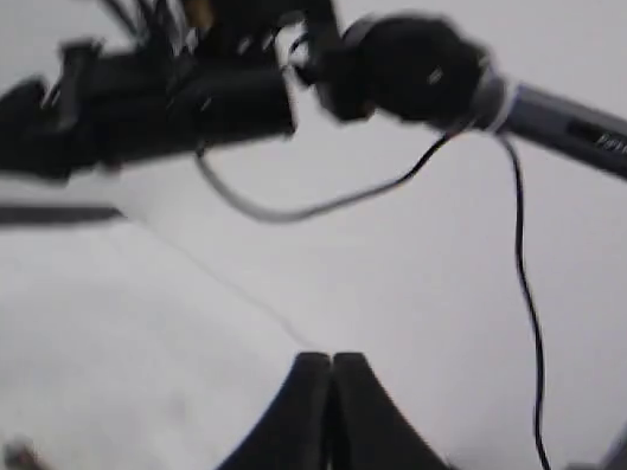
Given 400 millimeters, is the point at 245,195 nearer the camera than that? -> no
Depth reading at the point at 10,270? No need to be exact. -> 503 millimeters
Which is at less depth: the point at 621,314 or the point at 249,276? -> the point at 621,314
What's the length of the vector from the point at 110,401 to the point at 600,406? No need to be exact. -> 554 millimeters
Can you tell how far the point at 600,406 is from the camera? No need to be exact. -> 693 millimeters
